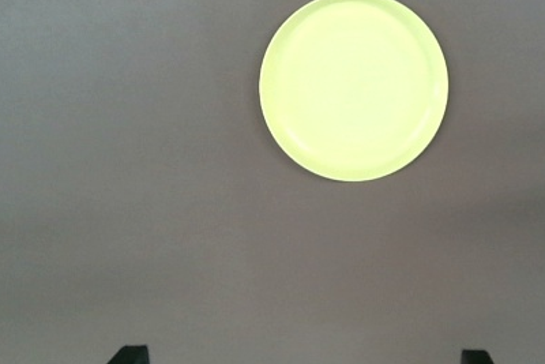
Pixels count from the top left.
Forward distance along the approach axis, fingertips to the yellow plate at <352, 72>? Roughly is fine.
38 centimetres
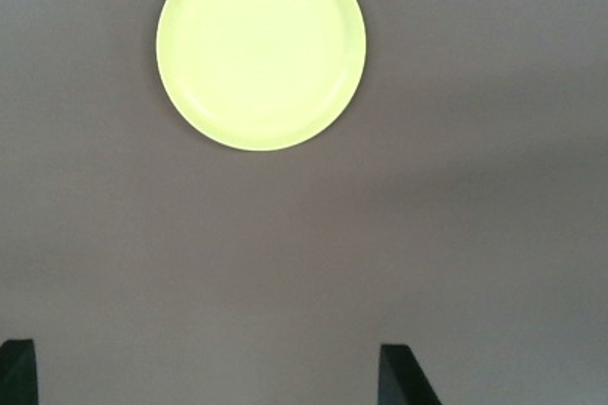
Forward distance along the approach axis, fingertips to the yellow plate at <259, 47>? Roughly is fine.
38 centimetres
